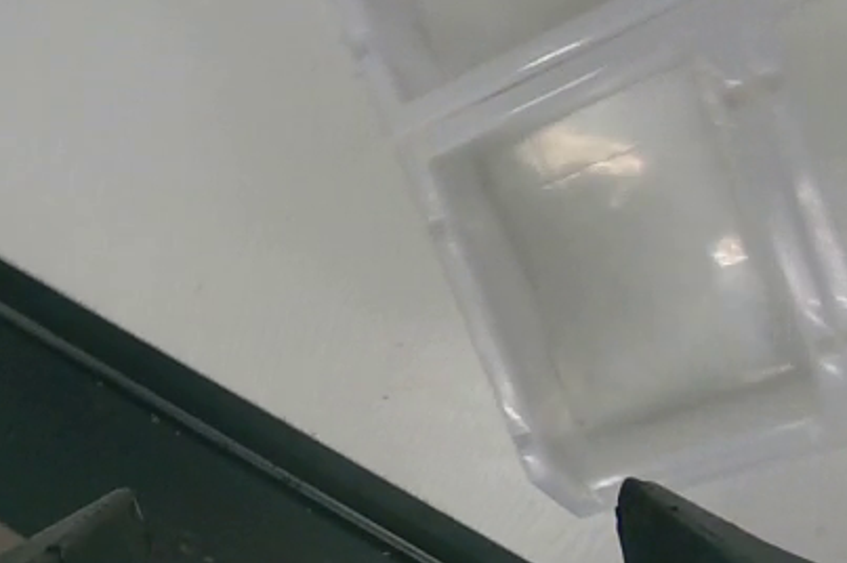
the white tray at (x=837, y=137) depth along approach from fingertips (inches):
8.2
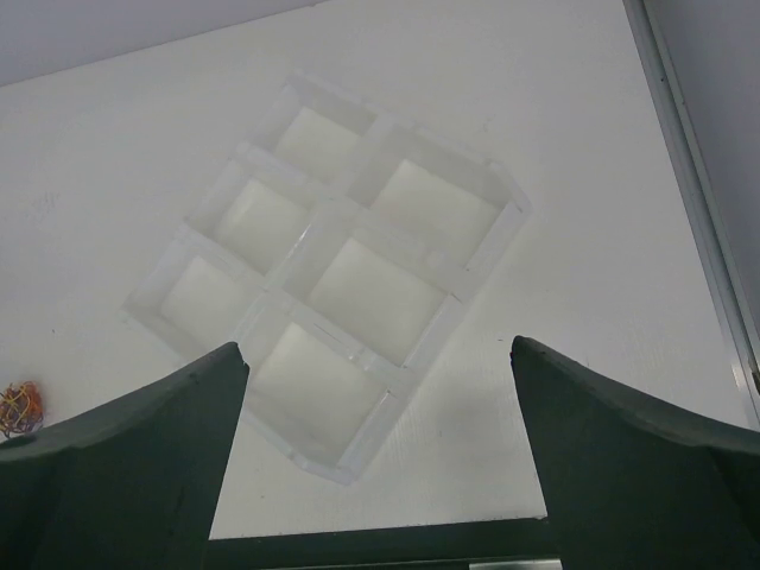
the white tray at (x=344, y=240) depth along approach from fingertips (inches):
12.7
